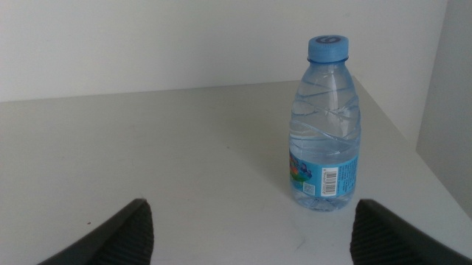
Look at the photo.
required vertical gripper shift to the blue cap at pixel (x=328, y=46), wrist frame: Up by 43mm.
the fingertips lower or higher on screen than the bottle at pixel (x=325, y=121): Lower.
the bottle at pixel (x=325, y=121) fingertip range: 193mm.
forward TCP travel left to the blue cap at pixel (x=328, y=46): 170mm.
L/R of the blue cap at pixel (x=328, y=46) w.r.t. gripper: Right.
